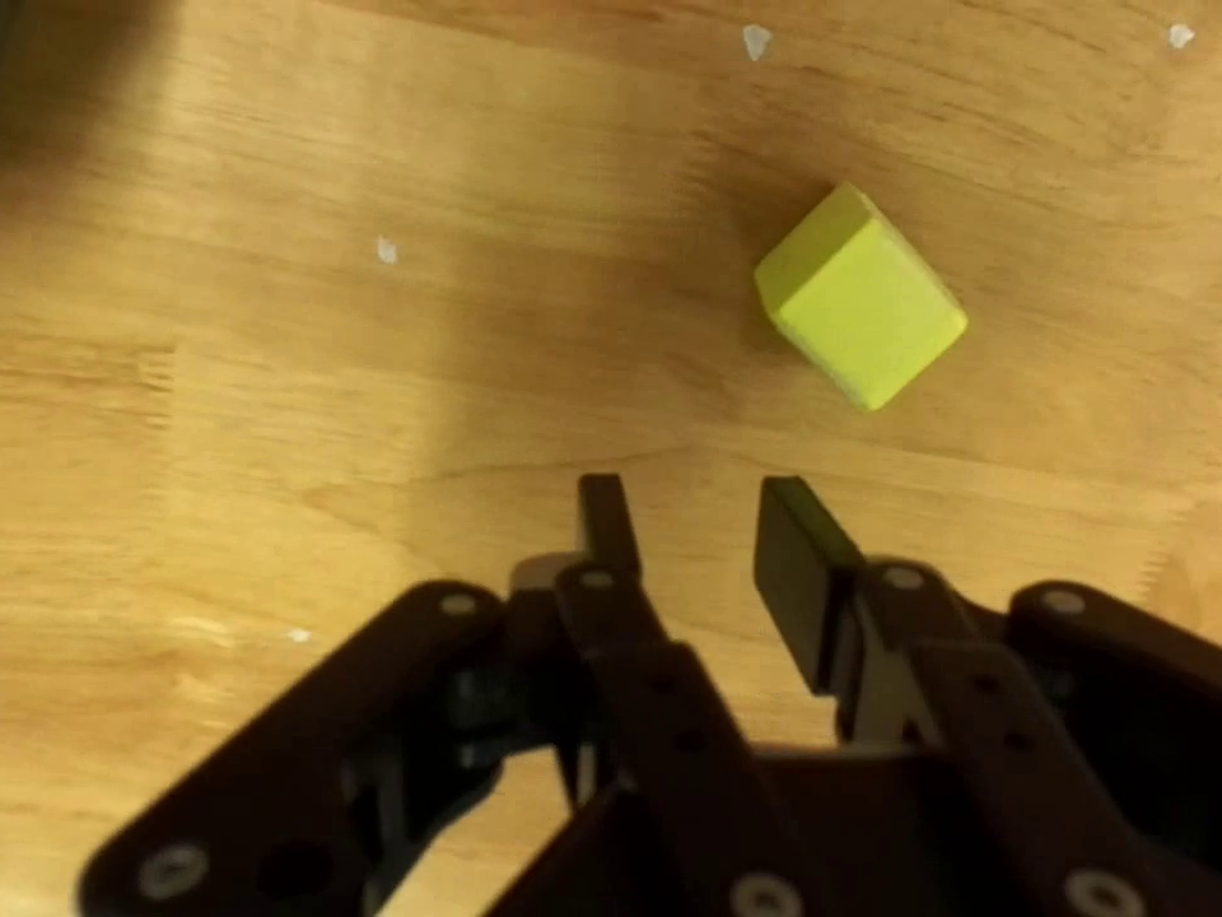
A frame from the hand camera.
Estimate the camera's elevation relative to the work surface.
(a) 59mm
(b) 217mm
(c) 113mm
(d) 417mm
(b) 217mm

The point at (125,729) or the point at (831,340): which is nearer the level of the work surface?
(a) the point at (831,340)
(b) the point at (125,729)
(b) the point at (125,729)

